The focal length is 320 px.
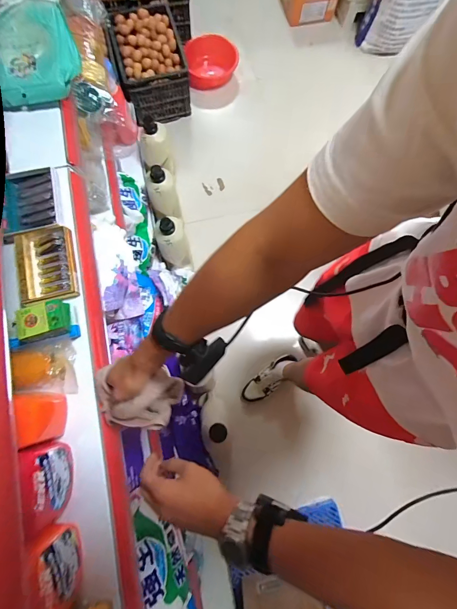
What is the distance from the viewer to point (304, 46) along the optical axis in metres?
2.005

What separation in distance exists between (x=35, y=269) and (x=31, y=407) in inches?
10.69

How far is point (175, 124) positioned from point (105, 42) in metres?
0.458

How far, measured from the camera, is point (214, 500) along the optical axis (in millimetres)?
381

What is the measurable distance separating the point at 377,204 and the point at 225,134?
195.7 centimetres

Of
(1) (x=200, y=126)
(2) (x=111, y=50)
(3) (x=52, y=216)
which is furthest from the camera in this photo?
(1) (x=200, y=126)

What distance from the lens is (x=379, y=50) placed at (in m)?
1.948

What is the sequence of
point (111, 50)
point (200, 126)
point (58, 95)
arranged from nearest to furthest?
point (58, 95)
point (111, 50)
point (200, 126)

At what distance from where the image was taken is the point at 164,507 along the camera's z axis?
39.7 centimetres

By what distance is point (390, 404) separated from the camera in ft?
1.695

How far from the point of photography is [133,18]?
5.319 feet

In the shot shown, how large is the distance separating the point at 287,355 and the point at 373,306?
87.7 centimetres

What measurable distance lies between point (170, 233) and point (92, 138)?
0.405m

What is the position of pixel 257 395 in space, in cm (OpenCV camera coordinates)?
(12.4, 38.5, 133.6)

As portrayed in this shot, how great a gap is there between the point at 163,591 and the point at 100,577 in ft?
0.778

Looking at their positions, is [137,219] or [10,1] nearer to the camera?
[10,1]

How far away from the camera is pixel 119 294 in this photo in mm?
781

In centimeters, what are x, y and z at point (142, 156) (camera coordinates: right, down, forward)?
(-38.8, -67.2, 143.0)

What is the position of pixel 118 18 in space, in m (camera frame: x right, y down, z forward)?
(-0.570, -1.480, 1.628)

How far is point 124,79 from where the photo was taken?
5.081ft

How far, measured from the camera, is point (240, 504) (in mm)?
380

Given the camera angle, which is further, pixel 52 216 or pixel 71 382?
pixel 52 216

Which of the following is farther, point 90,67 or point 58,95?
point 90,67
